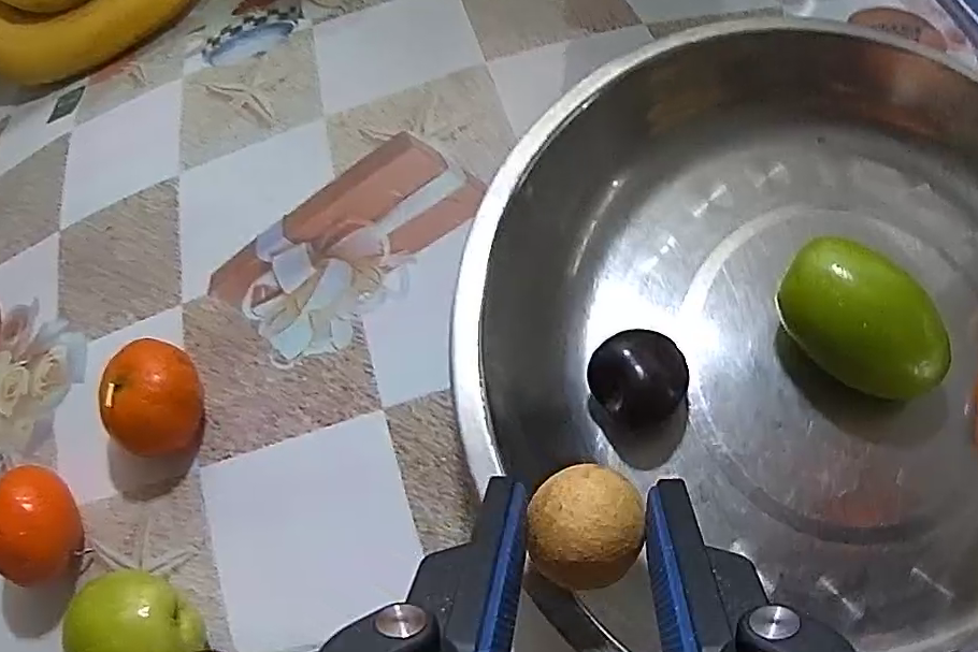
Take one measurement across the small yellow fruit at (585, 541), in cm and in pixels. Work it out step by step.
Physical span: about 2.4 cm
Edges: (585, 464), (585, 589)
Span in the image = 589 - 464 = 125 px
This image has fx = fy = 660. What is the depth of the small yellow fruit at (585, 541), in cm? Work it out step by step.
Depth = focal length * physical span / span in the image = 660 * 2.4 / 125 = 12.7 cm
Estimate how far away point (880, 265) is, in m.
0.168
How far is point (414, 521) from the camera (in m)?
0.176
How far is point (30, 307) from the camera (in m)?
0.208
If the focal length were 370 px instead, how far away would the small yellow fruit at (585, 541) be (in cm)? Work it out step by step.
Depth = focal length * physical span / span in the image = 370 * 2.4 / 125 = 7.1 cm
